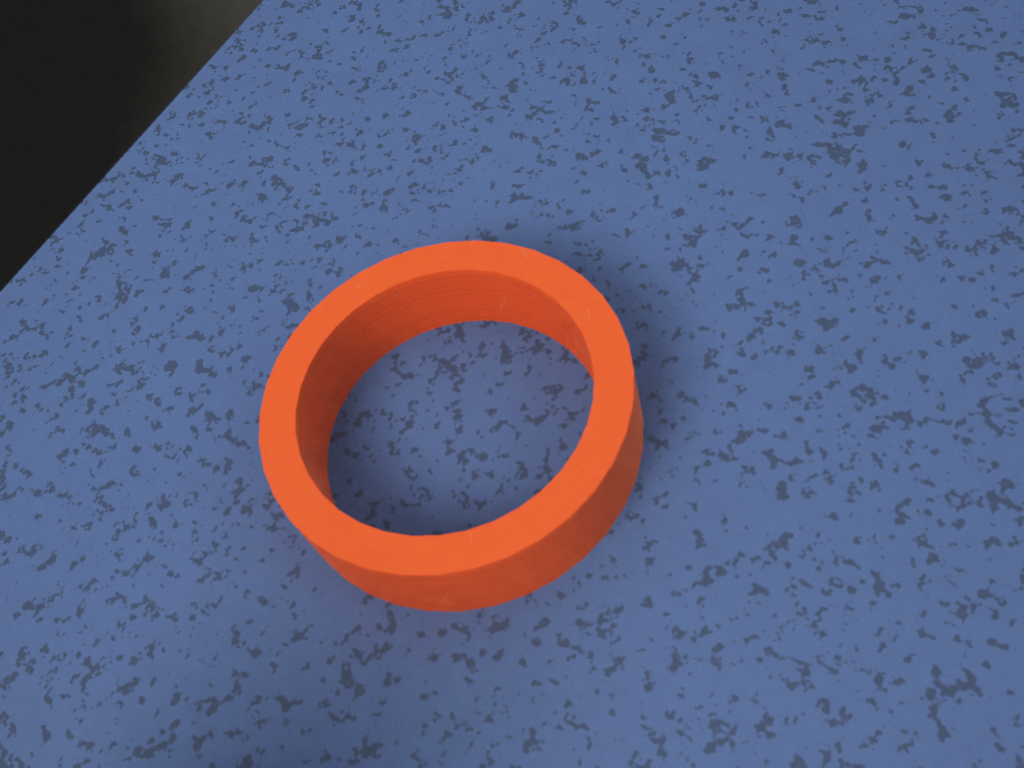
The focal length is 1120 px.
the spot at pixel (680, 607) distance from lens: 262 mm.
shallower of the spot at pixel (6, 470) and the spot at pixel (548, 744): The spot at pixel (548, 744).
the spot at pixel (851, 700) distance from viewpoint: 243 mm.
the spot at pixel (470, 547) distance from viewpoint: 253 mm.
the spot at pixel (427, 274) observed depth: 297 mm.
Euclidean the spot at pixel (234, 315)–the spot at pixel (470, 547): 124 mm.
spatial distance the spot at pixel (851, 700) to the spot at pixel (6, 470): 237 mm.
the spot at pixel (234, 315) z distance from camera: 334 mm.
